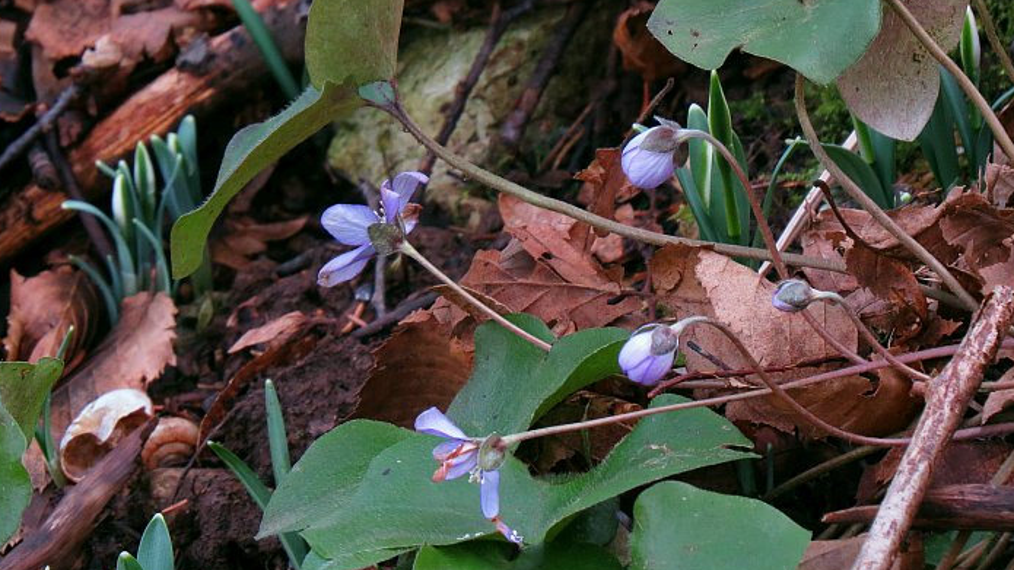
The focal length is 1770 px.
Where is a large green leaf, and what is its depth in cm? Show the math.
Position in the image: (525, 496)
Edges: (267, 513), (744, 439)
Apparent size = √((744 − 267)² + (513 − 439)²) = 483 px
Physical size ≈ 8.7 cm
Distance from the camera = focal length × physical size / apparent size = 1770 × 8.7 / 483 = 31.9 cm
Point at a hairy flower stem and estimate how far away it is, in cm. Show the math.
Position in the image: (581, 213)
Edges: (384, 108), (839, 270)
Apparent size = √((839 − 384)² + (270 − 108)²) = 483 px
Physical size ≈ 9.8 cm
Distance from the camera = focal length × physical size / apparent size = 1770 × 9.8 / 483 = 35.9 cm
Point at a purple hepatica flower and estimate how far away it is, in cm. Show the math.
Position in the image: (469, 464)
Edges: (426, 408), (523, 543)
Apparent size = √((523 − 426)² + (543 − 408)²) = 166 px
Physical size ≈ 2.9 cm
Distance from the camera = focal length × physical size / apparent size = 1770 × 2.9 / 166 = 30.9 cm
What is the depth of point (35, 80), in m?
0.588
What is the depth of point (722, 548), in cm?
29.6
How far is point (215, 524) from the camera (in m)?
0.422
